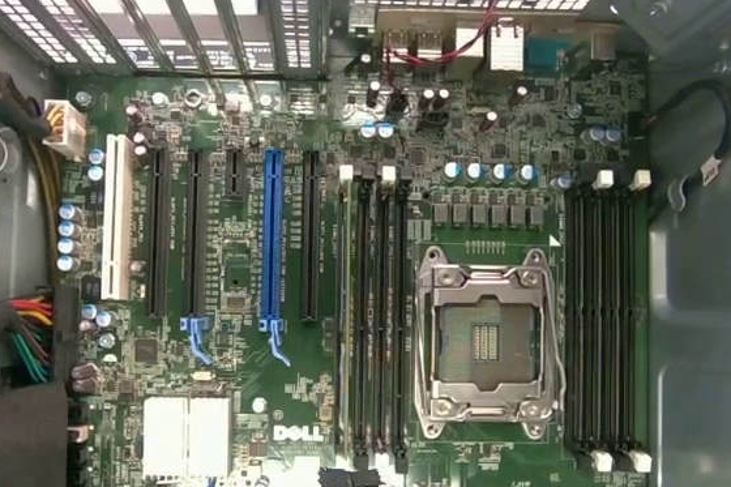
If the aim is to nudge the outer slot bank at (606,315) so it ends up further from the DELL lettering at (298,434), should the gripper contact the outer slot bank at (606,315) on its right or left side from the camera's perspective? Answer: Left
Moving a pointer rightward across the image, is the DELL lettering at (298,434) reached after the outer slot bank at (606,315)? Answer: No
